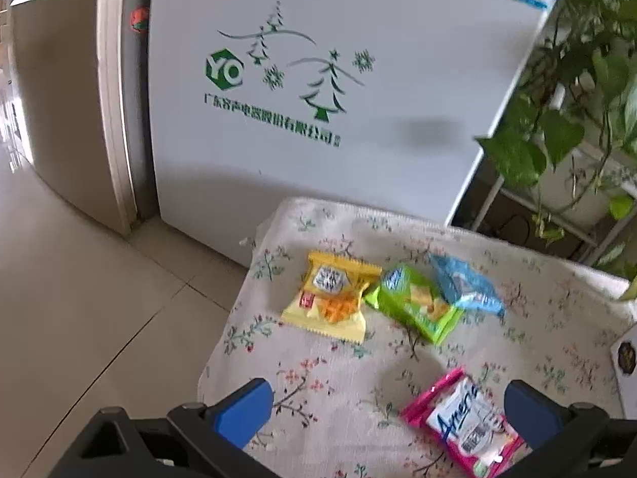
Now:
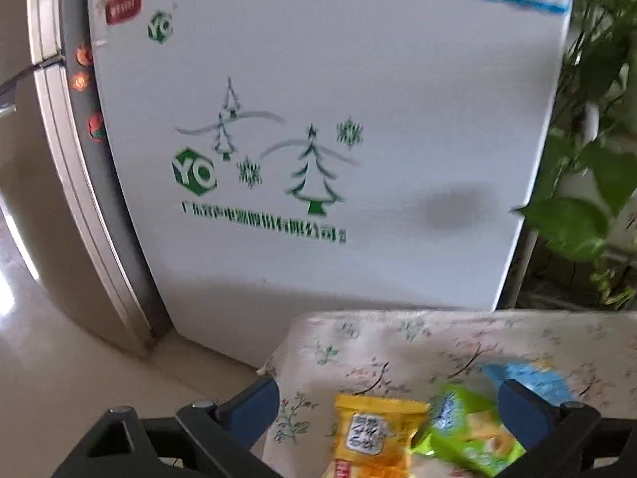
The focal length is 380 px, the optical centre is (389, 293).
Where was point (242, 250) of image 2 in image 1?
[248, 142]
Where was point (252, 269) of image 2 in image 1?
[251, 160]
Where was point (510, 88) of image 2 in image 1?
[492, 53]
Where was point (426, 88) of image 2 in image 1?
[429, 40]
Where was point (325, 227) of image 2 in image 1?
[324, 131]
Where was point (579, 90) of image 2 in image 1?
[555, 73]
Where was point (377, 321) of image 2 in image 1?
[351, 212]
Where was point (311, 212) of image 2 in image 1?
[316, 117]
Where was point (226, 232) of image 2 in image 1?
[238, 125]
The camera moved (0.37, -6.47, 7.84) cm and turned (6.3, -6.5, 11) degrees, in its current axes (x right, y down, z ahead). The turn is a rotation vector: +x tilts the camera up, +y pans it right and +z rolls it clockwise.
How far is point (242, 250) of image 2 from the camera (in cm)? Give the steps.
Match in image 1: (248, 142)
Lens distortion: too large to triangulate
Estimated depth ≈ 40.5 cm
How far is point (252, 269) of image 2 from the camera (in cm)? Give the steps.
Match in image 1: (251, 160)
Lens distortion: too large to triangulate
Estimated depth ≈ 42.1 cm
